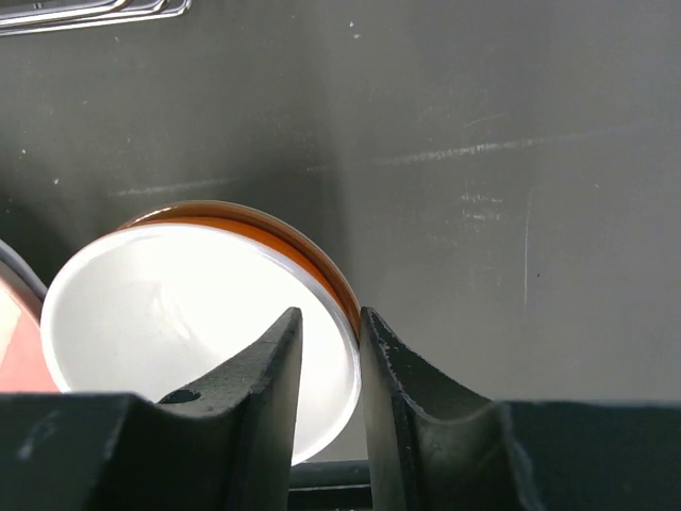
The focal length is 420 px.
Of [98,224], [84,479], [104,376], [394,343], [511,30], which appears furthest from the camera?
[98,224]

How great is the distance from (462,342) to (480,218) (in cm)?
6.9

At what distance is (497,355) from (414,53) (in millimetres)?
161

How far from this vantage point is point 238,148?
8.02 inches

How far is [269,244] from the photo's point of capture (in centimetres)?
12.4

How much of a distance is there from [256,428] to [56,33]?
0.219 meters

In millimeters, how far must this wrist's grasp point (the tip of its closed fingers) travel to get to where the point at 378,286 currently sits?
77

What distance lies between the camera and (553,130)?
190mm

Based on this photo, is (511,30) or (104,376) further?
(511,30)

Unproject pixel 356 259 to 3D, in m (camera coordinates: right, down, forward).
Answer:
(0.009, 0.000, 0.218)

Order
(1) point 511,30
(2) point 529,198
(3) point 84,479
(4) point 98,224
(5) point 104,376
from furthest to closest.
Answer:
1. (4) point 98,224
2. (2) point 529,198
3. (1) point 511,30
4. (5) point 104,376
5. (3) point 84,479

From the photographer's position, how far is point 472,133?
19.3cm

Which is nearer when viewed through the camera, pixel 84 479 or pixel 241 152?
pixel 84 479

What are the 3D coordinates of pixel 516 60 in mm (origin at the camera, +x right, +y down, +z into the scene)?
(78, -88, 182)

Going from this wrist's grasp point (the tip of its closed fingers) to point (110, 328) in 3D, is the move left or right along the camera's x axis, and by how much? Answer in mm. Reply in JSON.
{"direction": "left", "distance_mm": 81}

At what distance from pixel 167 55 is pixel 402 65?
0.109 m

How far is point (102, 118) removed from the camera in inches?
8.03

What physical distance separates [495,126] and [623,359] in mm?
146

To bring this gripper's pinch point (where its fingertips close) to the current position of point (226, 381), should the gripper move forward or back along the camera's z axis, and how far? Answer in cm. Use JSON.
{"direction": "back", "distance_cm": 6.7}

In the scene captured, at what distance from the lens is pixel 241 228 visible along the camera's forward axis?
126mm

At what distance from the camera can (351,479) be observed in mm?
270

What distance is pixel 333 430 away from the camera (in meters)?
0.154

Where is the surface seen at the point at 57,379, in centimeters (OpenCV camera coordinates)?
(-9.9, 4.2, 14.4)

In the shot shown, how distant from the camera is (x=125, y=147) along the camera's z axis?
208mm

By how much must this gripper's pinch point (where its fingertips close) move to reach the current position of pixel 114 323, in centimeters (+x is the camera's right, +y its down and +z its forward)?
(-8.0, 0.3, 0.4)

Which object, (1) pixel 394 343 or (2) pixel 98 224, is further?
(2) pixel 98 224

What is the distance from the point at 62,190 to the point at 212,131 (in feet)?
0.295
